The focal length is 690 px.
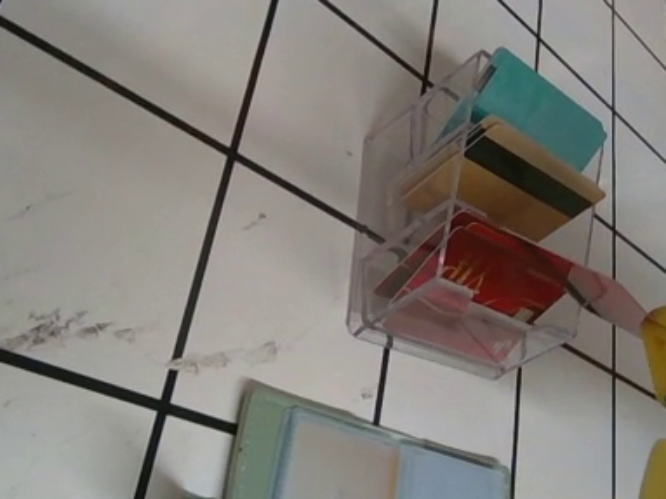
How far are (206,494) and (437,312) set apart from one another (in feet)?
0.381

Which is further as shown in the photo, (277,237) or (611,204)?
(611,204)

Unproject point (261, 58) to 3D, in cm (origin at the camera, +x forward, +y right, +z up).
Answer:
(28.9, -3.1, 8.2)

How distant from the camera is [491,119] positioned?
278 mm

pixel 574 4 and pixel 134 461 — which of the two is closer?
pixel 134 461

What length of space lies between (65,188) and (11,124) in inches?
1.03

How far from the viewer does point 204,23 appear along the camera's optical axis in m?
0.271

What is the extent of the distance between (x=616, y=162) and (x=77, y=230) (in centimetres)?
40.8

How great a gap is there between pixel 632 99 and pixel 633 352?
0.674 feet

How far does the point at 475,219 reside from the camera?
0.922 feet

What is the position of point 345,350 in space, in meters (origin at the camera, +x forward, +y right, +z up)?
(0.291, 0.005, -0.042)

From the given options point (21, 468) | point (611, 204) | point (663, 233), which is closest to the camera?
point (21, 468)

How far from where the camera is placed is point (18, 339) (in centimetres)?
20.1

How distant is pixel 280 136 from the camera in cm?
28.8

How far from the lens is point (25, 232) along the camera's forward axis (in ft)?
0.683

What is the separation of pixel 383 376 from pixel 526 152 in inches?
4.48

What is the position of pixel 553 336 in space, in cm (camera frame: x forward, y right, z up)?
(32.2, 10.1, -4.0)

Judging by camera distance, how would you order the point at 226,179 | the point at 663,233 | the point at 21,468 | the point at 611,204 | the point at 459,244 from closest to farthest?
the point at 21,468 < the point at 226,179 < the point at 459,244 < the point at 611,204 < the point at 663,233

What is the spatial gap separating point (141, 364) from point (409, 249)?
0.384 feet

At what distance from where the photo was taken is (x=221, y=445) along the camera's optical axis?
24.3cm

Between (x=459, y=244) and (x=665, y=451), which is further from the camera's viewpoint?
(x=459, y=244)

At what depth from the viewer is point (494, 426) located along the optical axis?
0.350 m

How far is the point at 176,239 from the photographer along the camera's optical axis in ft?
0.803
